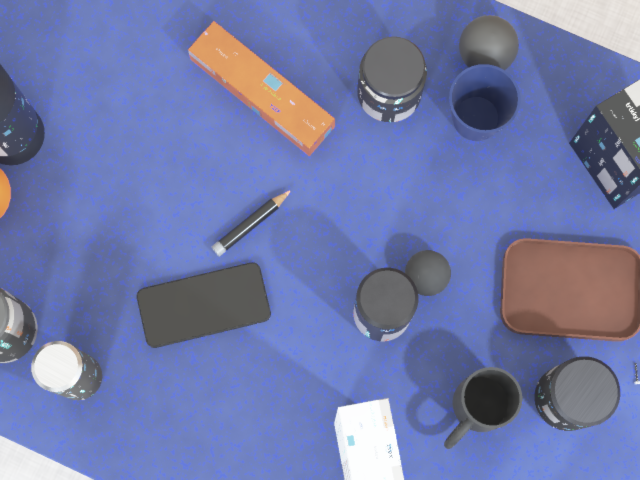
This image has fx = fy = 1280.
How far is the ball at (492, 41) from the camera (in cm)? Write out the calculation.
Real size ≈ 6.7 cm
Edges: (460, 40), (518, 43)
Size in the image = √((518 - 460)² + (43 - 40)²) = 58 px
Distance from the camera = focal length × real size / size in the image = 1280 × 6.7 / 58 = 147.9 cm
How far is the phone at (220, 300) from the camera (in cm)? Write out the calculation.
Real size ≈ 14.6 cm
Edges: (141, 319), (265, 290)
Size in the image = √((265 - 141)² + (319 - 290)²) = 127 px
Distance from the camera = focal length × real size / size in the image = 1280 × 14.6 / 127 = 147.1 cm
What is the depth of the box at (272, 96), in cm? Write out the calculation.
Real size ≈ 18.9 cm
Edges: (199, 37), (323, 138)
Size in the image = √((323 - 199)² + (138 - 37)²) = 160 px
Distance from the camera = focal length × real size / size in the image = 1280 × 18.9 / 160 = 151.2 cm
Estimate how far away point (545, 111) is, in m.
1.516
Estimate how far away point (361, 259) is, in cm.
148.1
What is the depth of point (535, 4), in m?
2.281
